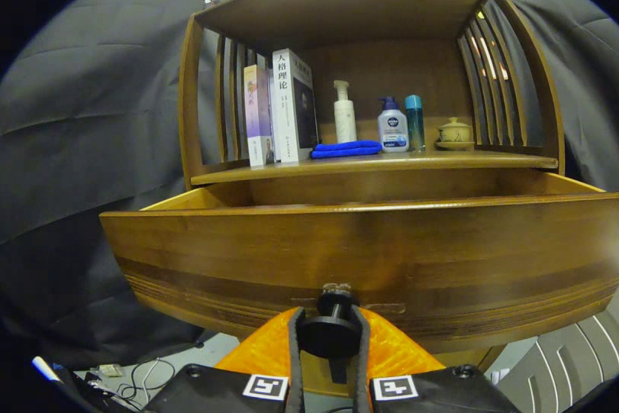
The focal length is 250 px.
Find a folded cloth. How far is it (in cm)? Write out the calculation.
Position in the image: (346, 150)
Endpoints: (311, 152), (382, 146)
Apparent size = sqrt((382 - 311)**2 + (152 - 146)**2) = 71 px
Real size ~ 13.7 cm
Depth = focal length * real size / apparent size = 250 * 13.7 / 71 = 48.2 cm
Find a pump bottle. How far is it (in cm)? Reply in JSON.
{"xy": [344, 112], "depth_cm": 49.4}
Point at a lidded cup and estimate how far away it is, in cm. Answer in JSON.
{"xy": [455, 132], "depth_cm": 46.6}
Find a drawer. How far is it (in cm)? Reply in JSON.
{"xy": [375, 256], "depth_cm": 15.3}
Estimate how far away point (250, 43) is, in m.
0.46
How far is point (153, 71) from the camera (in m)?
0.66
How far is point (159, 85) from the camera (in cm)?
69.2
